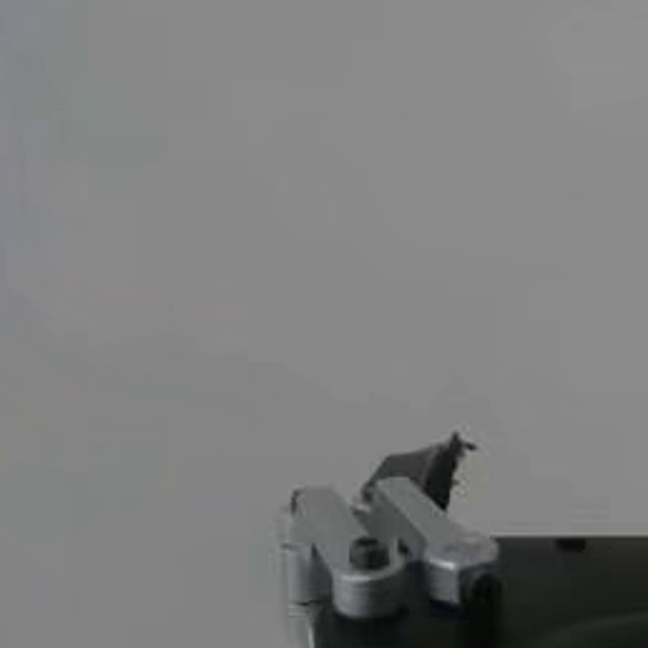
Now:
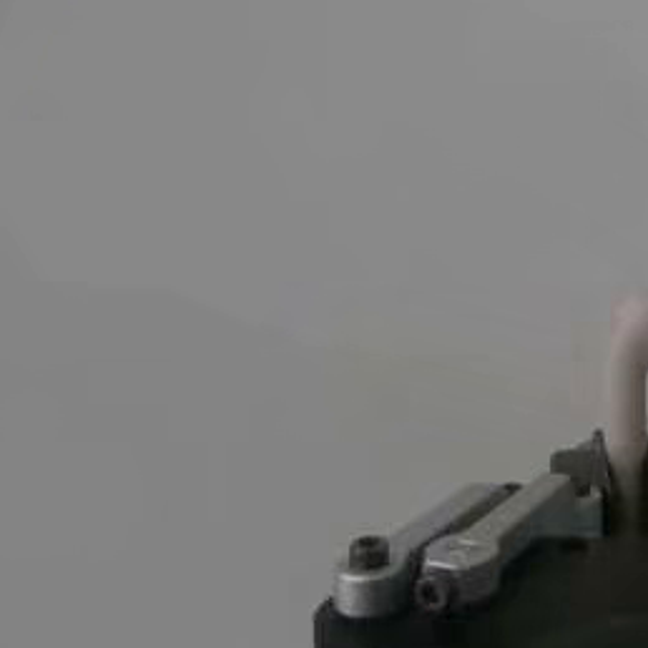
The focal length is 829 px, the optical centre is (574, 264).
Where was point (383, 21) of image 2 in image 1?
[399, 144]
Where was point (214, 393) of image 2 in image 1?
[195, 451]
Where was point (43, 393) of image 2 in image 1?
[32, 435]
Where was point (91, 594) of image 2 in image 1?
[42, 631]
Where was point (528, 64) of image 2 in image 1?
[519, 195]
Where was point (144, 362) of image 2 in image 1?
[134, 417]
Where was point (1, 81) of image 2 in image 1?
[47, 153]
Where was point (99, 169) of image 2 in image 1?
[123, 240]
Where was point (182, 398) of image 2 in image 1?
[164, 453]
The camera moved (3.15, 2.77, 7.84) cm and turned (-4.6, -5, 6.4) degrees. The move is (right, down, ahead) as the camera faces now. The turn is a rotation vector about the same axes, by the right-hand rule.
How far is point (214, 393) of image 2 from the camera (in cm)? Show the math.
Match in image 1: (195, 451)
Lens distortion: small
Corrected for the turn = (195, 451) rotated by (4.6, 5, -6.4) degrees = (303, 412)
Shift in x = 303 - 214 = 89 px
Pixels from centre = 303 - 574 = -271 px
Depth = (focal length * move right - pixels from centre * move ahead) / shift = (829 * 3.15 - (-271) * 7.84) / 89 = (2611.35 - (-2124.64)) / 89 = 4735.99 / 89 = 53.2 cm
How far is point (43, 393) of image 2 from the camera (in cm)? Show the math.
Match in image 1: (32, 435)
Lens distortion: too large to triangulate
Depth ~ 53.7 cm
